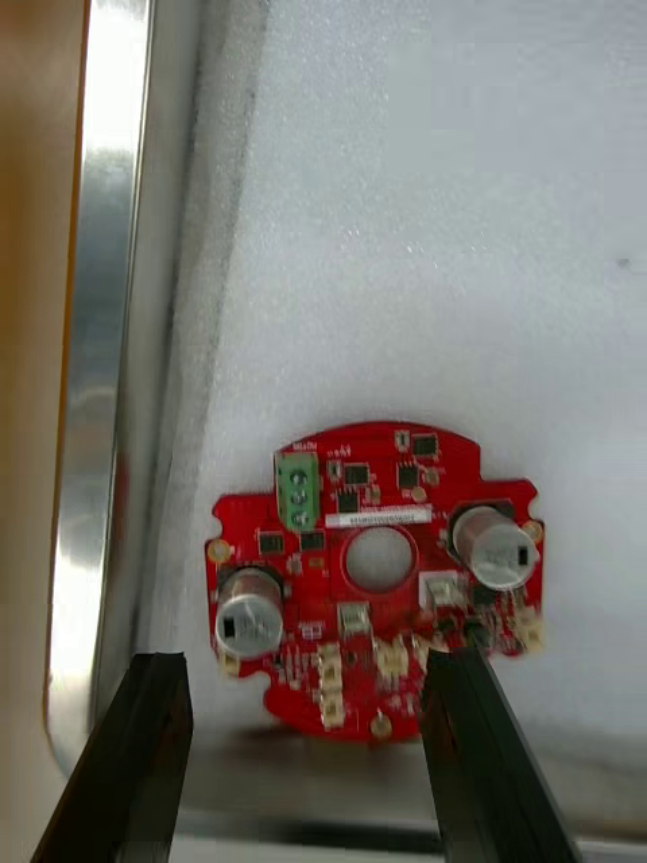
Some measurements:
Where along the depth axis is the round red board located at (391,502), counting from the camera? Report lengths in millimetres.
The round red board located at (391,502) sits about 138 millimetres away.
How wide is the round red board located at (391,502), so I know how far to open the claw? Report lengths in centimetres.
Close to 9 centimetres.
